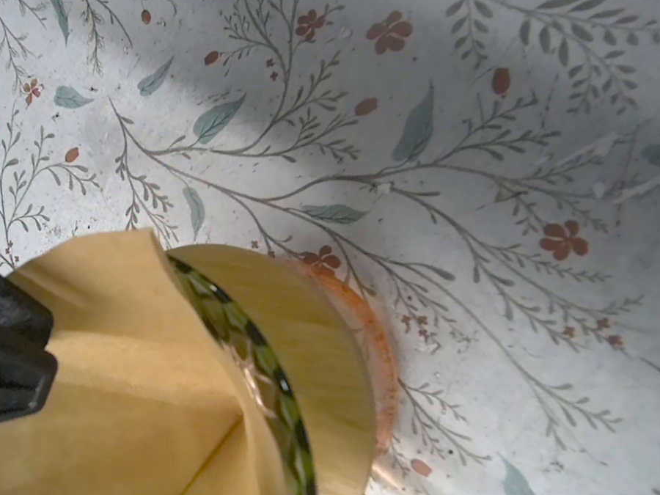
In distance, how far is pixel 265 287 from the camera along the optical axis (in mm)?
146

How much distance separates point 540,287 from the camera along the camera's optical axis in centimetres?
22.8

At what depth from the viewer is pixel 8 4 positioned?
0.292 metres

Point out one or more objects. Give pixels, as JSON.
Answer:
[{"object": "filter", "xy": [124, 416]}, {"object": "dripper", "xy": [270, 356]}]

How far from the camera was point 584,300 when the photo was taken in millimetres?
225

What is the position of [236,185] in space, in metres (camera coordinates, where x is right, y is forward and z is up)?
(-0.048, 0.254, 0.029)

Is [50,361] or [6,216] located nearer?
[50,361]

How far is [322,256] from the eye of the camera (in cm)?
24.4

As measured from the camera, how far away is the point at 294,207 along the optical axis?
24.8 centimetres

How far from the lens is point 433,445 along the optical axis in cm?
23.1

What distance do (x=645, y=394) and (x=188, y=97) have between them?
0.224m

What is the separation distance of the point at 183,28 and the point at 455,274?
177mm

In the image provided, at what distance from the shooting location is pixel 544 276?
8.96 inches

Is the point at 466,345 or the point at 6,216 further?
the point at 6,216

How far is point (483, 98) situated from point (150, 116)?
158 millimetres

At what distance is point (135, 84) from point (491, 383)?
0.223 m

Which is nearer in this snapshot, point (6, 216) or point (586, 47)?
point (586, 47)

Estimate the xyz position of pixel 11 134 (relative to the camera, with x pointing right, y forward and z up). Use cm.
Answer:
(-20.7, 28.8, 7.3)
